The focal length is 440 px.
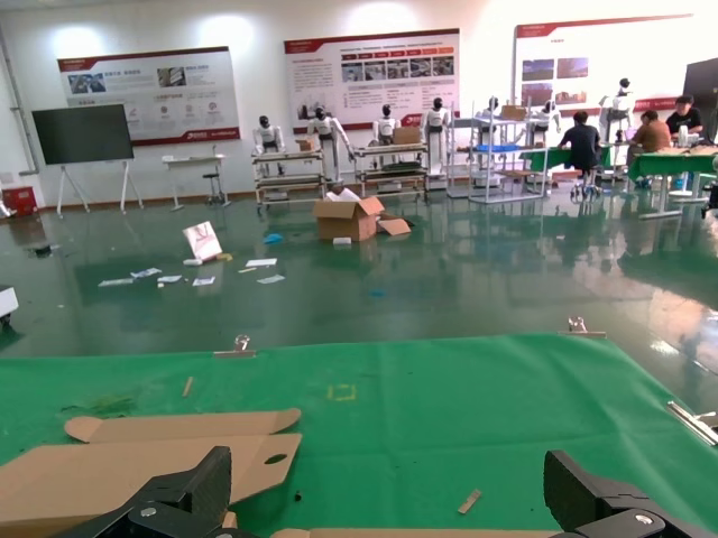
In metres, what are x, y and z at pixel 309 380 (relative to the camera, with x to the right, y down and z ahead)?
(-0.079, 0.165, 0.666)

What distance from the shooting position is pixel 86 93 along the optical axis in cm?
687.8

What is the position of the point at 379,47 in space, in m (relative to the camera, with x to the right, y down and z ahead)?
(0.298, -3.658, 7.129)

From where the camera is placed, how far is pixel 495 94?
7.138 meters

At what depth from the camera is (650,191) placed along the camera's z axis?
6479 mm

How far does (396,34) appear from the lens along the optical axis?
7072 mm

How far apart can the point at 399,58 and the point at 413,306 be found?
5475 mm

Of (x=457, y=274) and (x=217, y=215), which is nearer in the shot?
(x=457, y=274)

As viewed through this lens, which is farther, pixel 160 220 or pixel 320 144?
pixel 320 144

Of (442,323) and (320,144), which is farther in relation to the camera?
(320,144)

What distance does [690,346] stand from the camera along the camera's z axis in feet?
8.293

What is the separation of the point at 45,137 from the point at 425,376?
27.346 ft

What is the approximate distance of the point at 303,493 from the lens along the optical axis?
0.454m

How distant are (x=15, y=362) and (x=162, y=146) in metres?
7.396

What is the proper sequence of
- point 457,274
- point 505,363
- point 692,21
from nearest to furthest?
point 505,363 < point 457,274 < point 692,21

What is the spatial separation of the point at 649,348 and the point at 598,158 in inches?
173.18

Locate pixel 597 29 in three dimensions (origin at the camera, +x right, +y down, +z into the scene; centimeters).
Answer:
(348.4, -357.9, 641.7)

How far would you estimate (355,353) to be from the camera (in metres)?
0.740

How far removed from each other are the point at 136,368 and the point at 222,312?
8.408 feet

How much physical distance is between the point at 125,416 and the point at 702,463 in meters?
0.700

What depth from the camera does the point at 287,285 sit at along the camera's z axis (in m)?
3.702

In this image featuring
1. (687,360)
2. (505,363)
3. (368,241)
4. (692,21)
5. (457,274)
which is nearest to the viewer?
(505,363)

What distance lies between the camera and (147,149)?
727.4 cm
